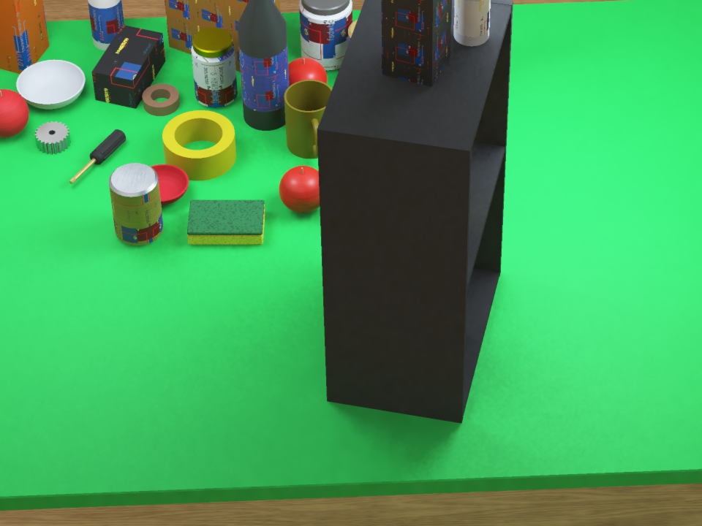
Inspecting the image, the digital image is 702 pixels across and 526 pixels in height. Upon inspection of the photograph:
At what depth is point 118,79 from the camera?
349.1 cm

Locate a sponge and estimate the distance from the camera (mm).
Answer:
(226,222), 3296 mm

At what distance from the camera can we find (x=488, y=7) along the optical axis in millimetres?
2792

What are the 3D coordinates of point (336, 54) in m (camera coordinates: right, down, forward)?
(-0.025, -0.342, 3.557)

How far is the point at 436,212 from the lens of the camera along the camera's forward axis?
2763mm

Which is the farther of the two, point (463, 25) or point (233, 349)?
point (233, 349)

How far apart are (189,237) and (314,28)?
1.487 feet

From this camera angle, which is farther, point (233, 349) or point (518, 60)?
point (518, 60)

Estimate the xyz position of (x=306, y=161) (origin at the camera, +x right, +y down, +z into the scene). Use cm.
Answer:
(-7.1, -16.1, 343.0)

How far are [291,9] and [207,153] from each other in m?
1.861

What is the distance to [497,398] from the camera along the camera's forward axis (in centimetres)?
307.1

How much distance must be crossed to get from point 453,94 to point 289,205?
0.618 m

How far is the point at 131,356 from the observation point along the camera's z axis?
123.61 inches

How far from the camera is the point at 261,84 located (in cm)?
341.4

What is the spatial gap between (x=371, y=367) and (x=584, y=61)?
2.759 ft

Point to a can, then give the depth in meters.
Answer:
[136, 204], 3.234 meters

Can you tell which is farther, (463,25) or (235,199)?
(235,199)

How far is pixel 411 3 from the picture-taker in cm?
268.1

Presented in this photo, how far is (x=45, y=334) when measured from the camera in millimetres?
3173
